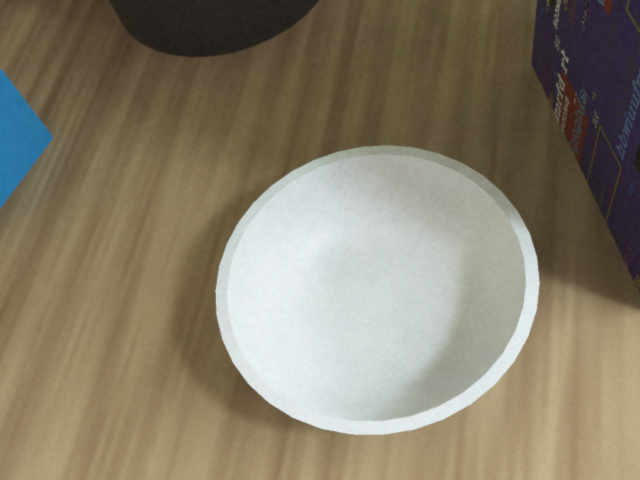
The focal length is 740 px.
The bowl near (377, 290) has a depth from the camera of 203 mm.
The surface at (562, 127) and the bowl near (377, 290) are 76 mm apart.
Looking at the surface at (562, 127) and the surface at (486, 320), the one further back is the surface at (562, 127).
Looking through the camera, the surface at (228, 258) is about 194 mm away.
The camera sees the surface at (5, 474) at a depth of 199 mm.
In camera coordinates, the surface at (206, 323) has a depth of 211 mm.
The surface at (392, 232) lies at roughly 210 mm from the camera.
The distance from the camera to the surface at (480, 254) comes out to 196 mm.
